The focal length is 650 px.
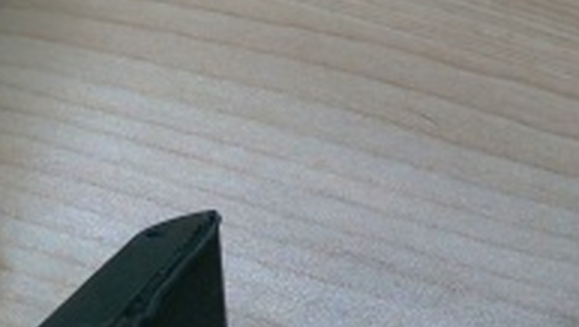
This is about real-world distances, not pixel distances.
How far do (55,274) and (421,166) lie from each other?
0.240 ft

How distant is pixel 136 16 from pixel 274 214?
0.059 meters

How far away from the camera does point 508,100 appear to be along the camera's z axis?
0.134 m

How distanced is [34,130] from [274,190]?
0.173 ft

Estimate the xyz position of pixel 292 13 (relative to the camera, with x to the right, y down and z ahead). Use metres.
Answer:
(0.001, -0.034, 0.151)

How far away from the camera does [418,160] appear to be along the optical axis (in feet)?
0.429

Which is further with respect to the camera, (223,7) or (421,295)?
(223,7)

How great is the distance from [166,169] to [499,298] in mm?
71

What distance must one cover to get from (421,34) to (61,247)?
8.6 cm

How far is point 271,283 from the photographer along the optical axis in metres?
0.124

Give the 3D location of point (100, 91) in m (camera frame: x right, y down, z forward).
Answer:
(-0.039, -0.015, 0.149)

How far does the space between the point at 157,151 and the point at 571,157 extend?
0.085 metres

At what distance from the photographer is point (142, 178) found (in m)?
0.138

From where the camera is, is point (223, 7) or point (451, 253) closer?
point (451, 253)

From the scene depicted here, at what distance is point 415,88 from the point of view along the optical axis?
138 millimetres

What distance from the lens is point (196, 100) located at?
144mm

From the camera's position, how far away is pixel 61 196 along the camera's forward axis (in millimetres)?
139

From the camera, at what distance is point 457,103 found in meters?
0.135

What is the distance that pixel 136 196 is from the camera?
13.6 cm

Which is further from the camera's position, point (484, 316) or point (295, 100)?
point (295, 100)

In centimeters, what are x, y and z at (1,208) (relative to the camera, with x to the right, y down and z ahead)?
(-5.6, 0.9, 13.9)
